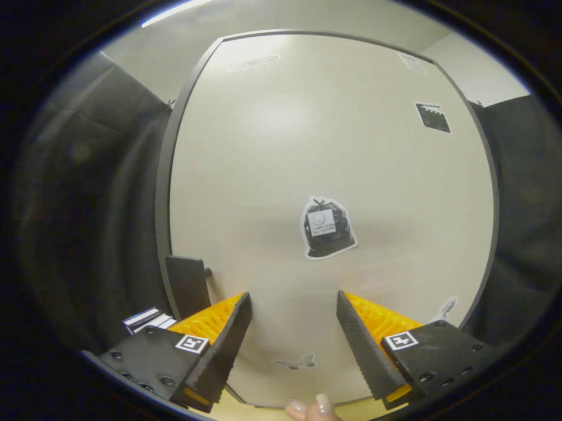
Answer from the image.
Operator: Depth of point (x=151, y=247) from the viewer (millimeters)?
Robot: 643 millimeters
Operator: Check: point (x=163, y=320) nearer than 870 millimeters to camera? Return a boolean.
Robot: true
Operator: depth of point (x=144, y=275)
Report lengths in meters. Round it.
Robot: 0.58 meters
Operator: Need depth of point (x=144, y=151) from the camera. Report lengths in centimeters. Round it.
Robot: 63 centimeters
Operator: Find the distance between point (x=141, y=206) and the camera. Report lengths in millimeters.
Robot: 623 millimeters
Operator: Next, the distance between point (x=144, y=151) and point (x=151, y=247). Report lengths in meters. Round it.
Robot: 0.46 meters
